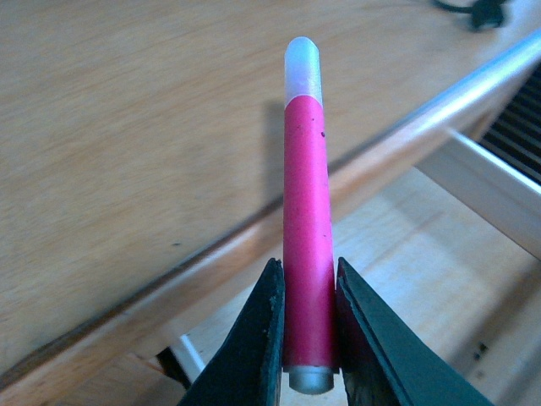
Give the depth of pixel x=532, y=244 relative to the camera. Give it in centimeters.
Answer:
36.0 centimeters
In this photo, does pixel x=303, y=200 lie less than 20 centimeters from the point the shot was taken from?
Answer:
yes
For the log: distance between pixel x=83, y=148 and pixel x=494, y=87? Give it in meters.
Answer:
0.249 meters
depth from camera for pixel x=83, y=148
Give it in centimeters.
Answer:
16.3 centimeters
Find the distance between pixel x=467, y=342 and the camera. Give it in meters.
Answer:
0.314 meters
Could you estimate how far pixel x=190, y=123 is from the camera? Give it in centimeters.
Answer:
17.7 centimeters
